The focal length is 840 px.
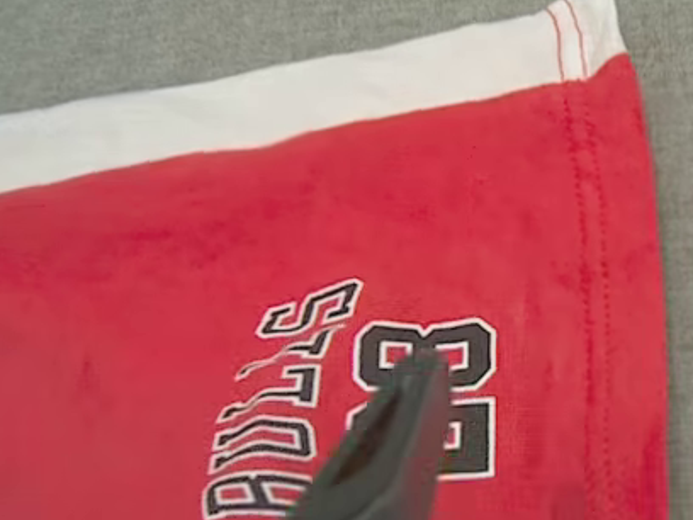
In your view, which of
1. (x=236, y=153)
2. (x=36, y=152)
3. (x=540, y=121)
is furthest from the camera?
(x=36, y=152)

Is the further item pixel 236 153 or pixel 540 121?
pixel 236 153

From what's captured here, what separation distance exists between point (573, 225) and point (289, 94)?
8.3 centimetres

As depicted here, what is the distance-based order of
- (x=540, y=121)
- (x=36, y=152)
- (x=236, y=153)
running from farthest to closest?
(x=36, y=152) → (x=236, y=153) → (x=540, y=121)

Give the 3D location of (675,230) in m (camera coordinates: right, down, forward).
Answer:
(0.075, -0.007, 0.186)

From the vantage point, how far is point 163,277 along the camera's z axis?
0.224m

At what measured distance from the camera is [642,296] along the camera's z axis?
0.558 ft

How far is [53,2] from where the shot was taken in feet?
0.977

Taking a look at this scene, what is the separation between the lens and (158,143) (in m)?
0.232

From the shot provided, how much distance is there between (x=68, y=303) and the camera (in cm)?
22.9

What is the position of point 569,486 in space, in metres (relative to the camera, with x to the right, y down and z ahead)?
(0.044, 0.046, 0.163)

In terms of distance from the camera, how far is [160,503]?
184 mm

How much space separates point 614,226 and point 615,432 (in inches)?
1.83

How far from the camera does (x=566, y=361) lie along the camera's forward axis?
0.174 metres

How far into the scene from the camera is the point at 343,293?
0.201 metres

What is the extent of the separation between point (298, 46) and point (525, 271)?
10.4 cm

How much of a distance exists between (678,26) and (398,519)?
0.170 m

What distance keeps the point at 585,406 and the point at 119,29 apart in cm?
18.8

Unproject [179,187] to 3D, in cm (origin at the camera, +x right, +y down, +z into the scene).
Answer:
(-3.9, -1.7, 22.4)

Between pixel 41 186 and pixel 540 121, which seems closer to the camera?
pixel 540 121

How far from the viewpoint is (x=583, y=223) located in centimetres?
18.3

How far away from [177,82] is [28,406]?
0.100 metres
